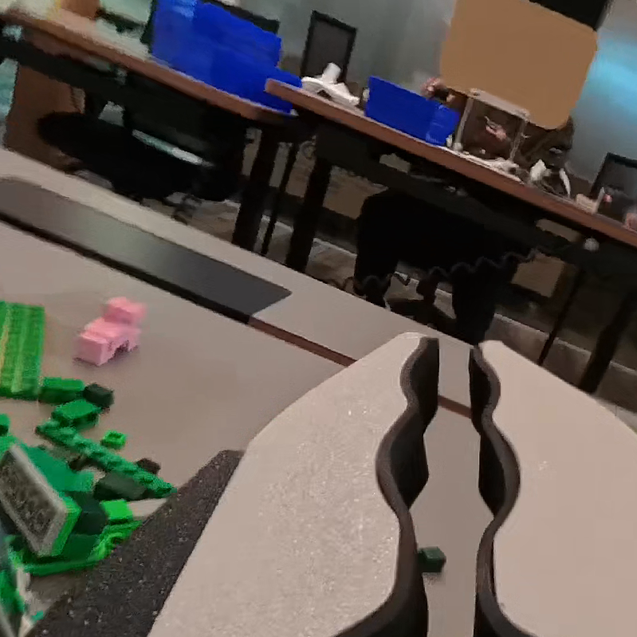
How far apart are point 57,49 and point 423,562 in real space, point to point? approx 96.9 inches
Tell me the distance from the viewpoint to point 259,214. Roughly 86.7 inches from the viewpoint.
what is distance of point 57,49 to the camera It's 94.1 inches away.
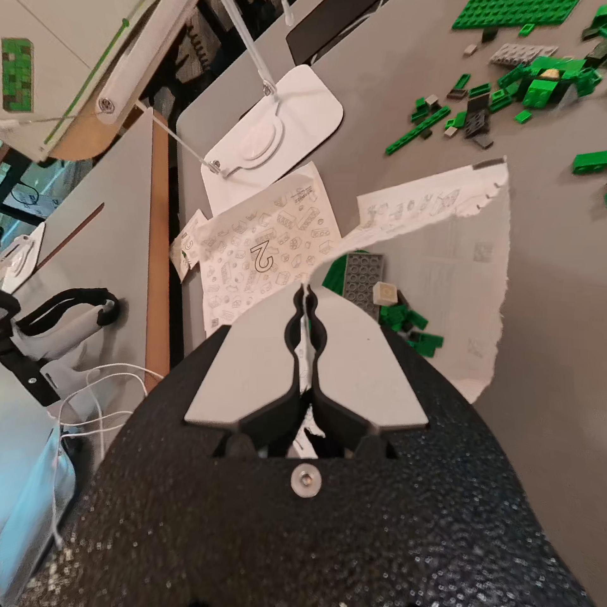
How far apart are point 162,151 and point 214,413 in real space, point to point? approx 22.2 inches
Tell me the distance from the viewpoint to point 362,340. Roughly 3.5 inches from the viewpoint.
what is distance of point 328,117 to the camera It's 12.6 inches away.
